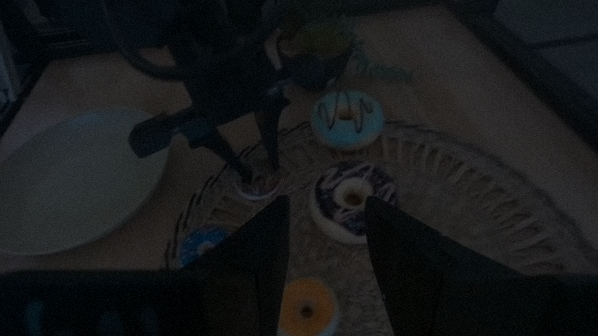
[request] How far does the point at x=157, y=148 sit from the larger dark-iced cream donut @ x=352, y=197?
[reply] My estimate is 0.172 m.
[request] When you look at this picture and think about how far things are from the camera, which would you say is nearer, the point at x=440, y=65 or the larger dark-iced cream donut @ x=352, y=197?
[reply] It's the larger dark-iced cream donut @ x=352, y=197.
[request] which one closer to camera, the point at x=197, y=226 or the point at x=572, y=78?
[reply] That's the point at x=197, y=226.
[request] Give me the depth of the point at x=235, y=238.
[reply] 0.075 m or so.
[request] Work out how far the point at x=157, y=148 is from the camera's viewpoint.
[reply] Somewhere near 0.242 m.
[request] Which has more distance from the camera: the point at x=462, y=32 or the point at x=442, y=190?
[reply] The point at x=462, y=32 sits farther back.
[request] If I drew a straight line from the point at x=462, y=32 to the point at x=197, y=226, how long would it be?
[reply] My estimate is 0.480 m.
